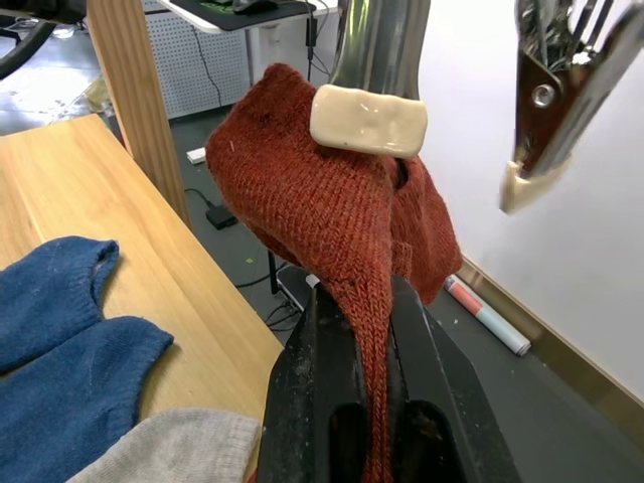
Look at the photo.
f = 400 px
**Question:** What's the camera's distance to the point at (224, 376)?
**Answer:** The camera is 0.242 meters from the point at (224, 376).

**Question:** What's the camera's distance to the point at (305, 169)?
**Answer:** The camera is 0.087 meters from the point at (305, 169).

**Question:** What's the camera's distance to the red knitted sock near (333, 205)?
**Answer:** The camera is 0.082 meters from the red knitted sock near (333, 205).

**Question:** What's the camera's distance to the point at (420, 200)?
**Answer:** The camera is 0.137 meters from the point at (420, 200).

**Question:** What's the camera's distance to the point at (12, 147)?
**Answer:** The camera is 0.428 meters from the point at (12, 147).

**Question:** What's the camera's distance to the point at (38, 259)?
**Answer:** The camera is 0.298 meters from the point at (38, 259).

